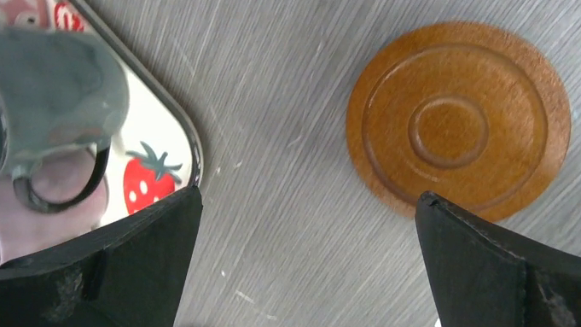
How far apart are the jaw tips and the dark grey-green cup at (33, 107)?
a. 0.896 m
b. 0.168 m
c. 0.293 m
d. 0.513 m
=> b.
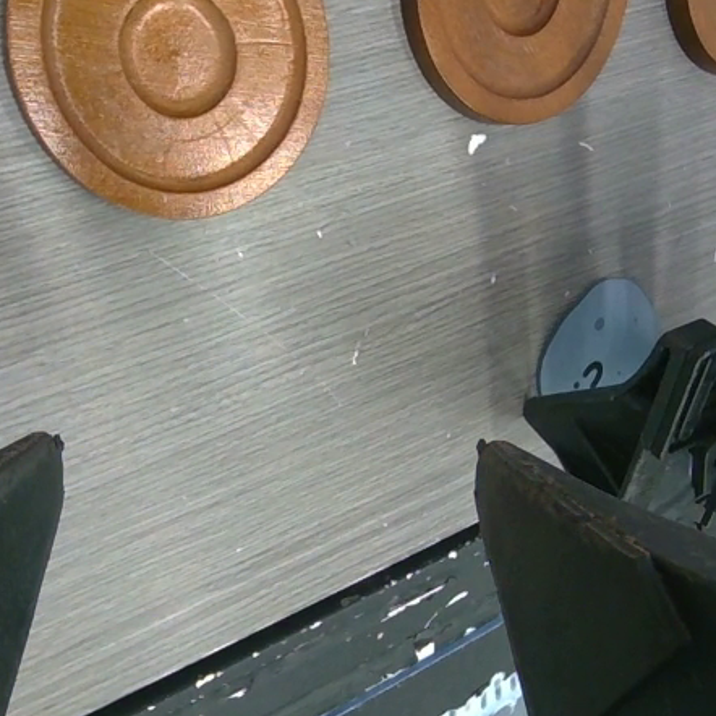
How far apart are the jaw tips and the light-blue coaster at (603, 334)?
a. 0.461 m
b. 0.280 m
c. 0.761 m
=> b.
